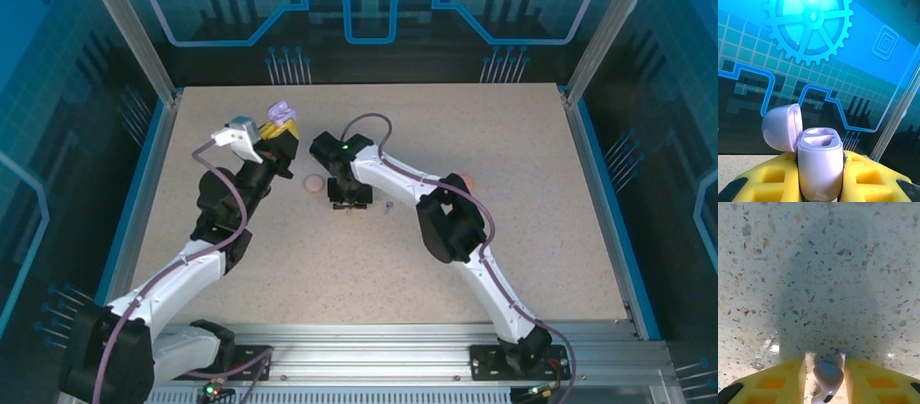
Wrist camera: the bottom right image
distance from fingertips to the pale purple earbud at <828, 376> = 0.9 centimeters
